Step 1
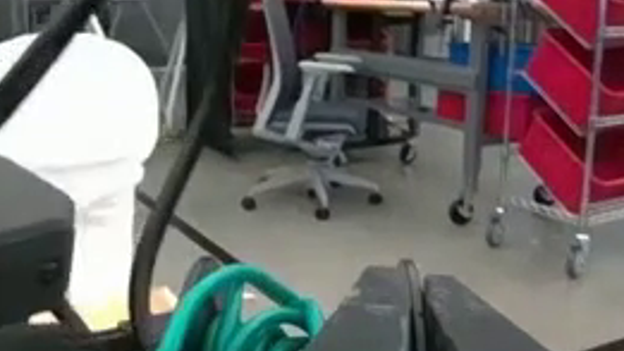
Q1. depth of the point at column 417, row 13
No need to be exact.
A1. 3.7 m

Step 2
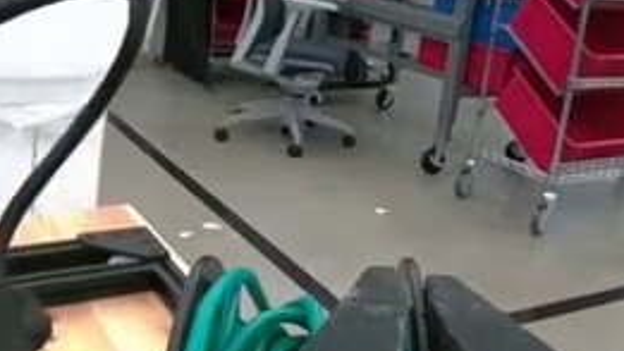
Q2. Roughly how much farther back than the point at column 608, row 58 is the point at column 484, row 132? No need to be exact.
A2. 0.7 m

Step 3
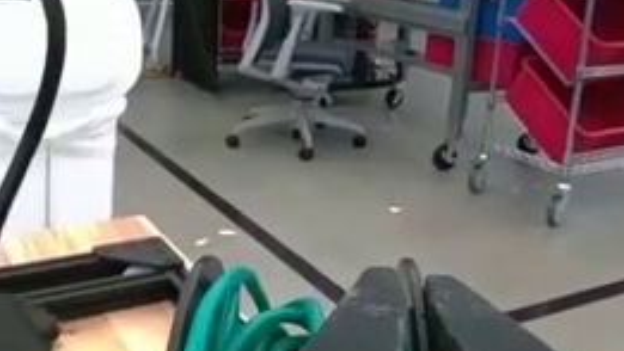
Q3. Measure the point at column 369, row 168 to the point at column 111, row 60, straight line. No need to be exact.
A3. 1.8 m

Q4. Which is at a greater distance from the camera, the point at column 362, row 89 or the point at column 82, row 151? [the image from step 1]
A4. The point at column 362, row 89

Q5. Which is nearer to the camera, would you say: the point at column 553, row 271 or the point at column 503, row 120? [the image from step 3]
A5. The point at column 553, row 271

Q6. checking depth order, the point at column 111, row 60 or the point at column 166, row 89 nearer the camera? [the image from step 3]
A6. The point at column 111, row 60

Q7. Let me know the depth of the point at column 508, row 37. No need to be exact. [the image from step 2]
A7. 3.2 m

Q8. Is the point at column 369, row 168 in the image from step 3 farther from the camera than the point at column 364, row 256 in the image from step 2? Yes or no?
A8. Yes

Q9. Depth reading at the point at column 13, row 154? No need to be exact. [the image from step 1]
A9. 1.7 m

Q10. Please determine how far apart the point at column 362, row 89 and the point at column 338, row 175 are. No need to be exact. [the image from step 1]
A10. 0.5 m

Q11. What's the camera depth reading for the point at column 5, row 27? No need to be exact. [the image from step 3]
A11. 1.6 m

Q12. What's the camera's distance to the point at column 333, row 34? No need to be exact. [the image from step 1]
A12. 4.0 m

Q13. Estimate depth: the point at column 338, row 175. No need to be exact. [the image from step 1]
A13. 3.7 m

